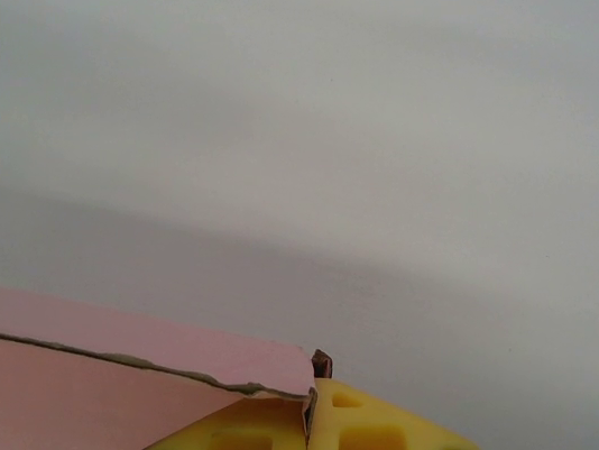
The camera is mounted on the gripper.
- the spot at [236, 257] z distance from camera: 22.0 centimetres
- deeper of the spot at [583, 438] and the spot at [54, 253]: the spot at [54, 253]
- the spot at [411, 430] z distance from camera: 6.9 centimetres
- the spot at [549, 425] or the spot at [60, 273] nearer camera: the spot at [549, 425]
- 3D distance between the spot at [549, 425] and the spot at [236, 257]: 16.0 centimetres
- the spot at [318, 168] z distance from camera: 24.8 centimetres
